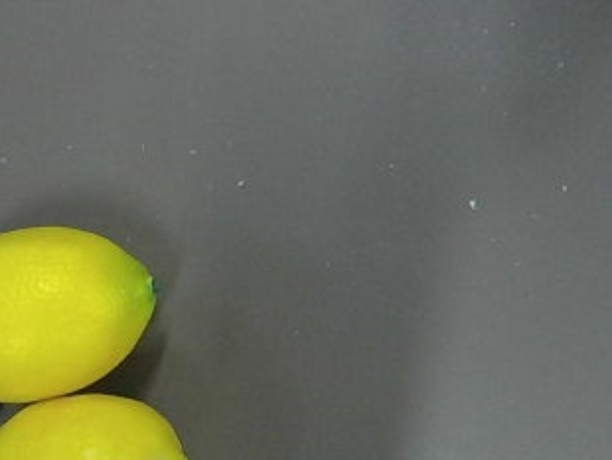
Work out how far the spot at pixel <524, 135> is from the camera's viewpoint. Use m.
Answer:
About 0.366 meters.
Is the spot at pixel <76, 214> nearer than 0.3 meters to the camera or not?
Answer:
no
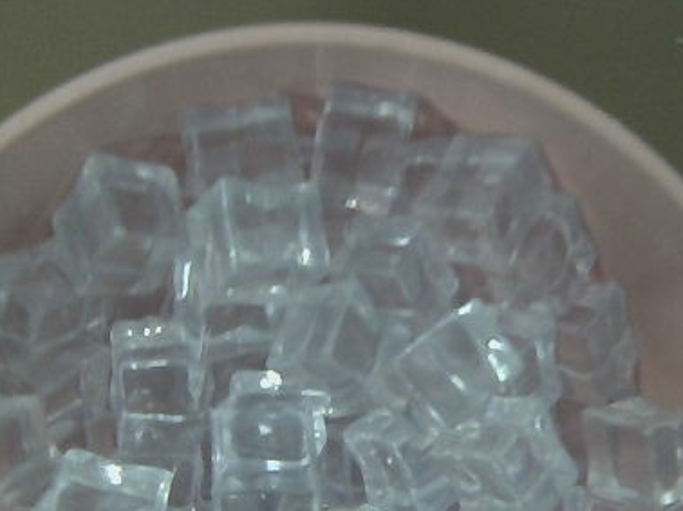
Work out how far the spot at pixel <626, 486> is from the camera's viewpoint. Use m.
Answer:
About 0.205 meters.
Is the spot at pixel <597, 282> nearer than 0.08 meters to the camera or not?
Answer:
no
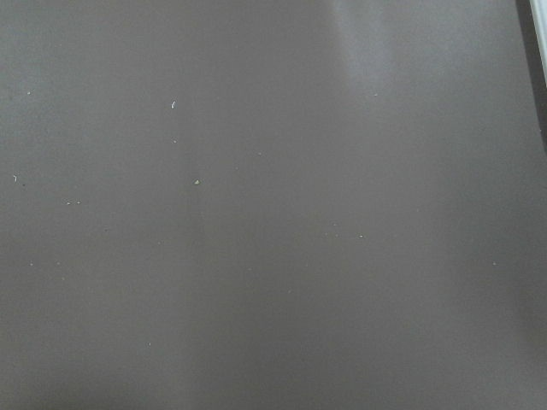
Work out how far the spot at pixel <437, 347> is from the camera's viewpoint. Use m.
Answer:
About 0.329 meters.
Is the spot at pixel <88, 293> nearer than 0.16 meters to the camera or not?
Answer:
no
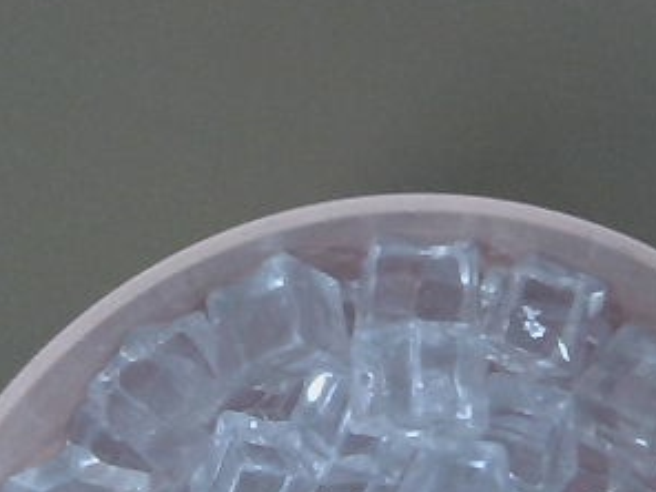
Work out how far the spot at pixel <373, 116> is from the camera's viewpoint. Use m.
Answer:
About 0.291 meters.
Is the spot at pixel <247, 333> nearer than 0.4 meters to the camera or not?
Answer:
yes
